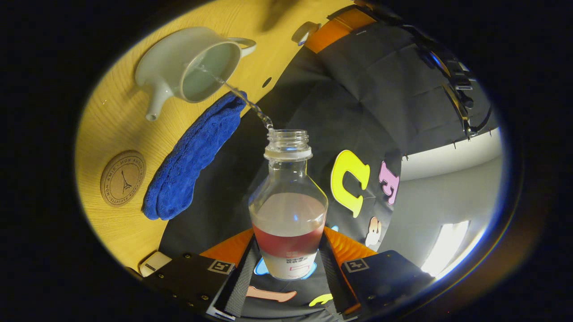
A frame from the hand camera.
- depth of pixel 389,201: 90.3 cm
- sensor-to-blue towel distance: 20.9 cm
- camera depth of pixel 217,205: 38.6 cm
